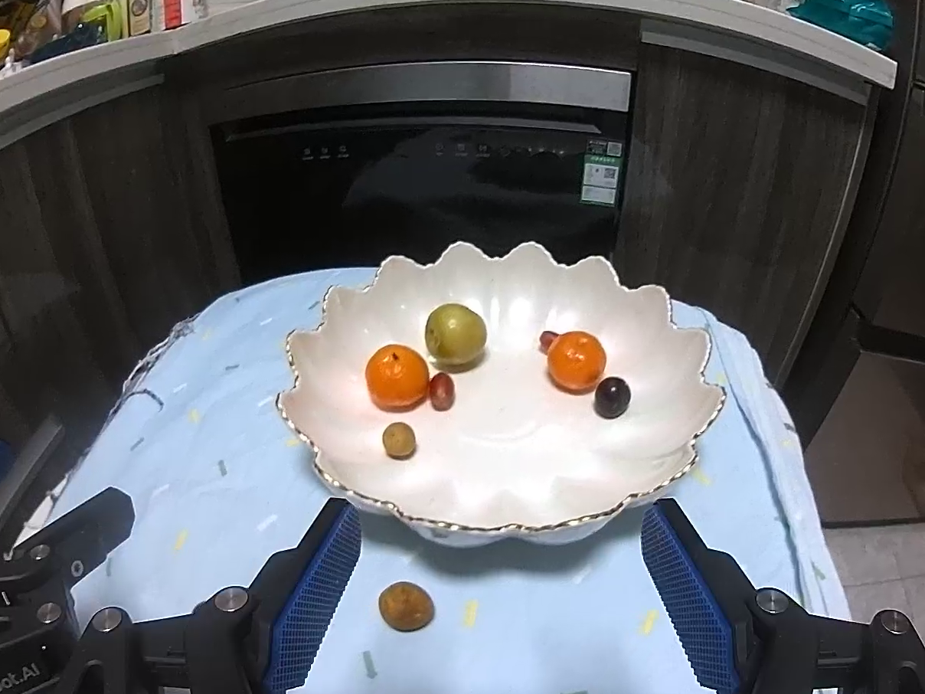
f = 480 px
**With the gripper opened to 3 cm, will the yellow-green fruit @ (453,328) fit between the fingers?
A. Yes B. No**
B

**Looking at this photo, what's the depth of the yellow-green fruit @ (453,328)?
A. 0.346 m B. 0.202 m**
A

